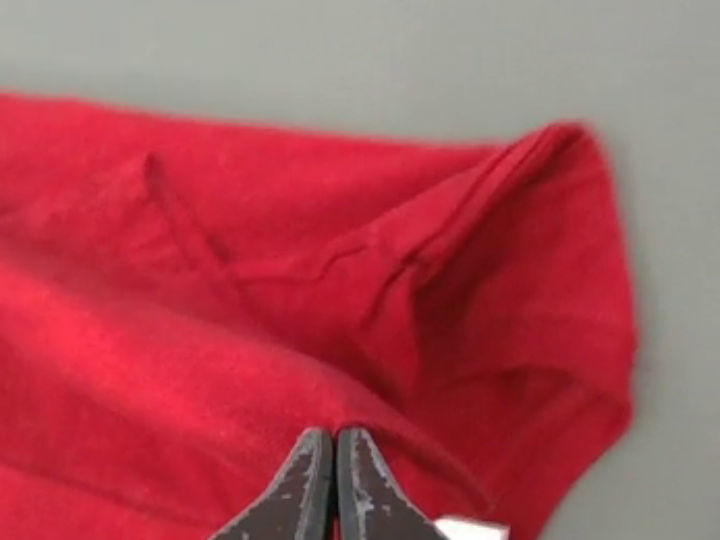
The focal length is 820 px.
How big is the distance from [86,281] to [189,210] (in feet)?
0.149

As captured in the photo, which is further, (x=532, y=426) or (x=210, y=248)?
(x=210, y=248)

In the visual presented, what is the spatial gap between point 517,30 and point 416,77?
1.58 inches

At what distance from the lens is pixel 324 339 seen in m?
0.261

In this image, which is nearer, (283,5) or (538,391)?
(538,391)

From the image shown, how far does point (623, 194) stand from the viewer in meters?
0.267

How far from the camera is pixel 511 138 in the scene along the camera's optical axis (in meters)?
0.284

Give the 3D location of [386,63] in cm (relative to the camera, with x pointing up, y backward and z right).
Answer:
(7.6, -30.9, 1.0)

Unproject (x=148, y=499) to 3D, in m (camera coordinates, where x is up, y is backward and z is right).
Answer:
(-0.074, -0.256, -0.068)

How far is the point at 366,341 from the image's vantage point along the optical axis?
0.842 ft

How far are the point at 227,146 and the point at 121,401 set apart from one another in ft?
0.346

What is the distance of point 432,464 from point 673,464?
0.071 m

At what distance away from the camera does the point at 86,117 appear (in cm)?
32.7

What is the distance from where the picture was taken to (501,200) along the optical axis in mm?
268

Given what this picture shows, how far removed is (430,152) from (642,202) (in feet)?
0.236

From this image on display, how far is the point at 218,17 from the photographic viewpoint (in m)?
0.338

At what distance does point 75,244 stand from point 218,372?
0.317ft

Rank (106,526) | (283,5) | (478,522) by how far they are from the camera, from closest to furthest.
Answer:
(478,522)
(106,526)
(283,5)

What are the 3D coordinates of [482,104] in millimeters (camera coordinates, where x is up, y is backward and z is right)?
(58, -292, 43)

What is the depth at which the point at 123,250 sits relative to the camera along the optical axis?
29.4cm

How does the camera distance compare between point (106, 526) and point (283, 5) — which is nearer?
point (106, 526)

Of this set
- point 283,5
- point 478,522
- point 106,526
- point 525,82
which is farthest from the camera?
point 283,5

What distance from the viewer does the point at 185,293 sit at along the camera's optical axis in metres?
0.280
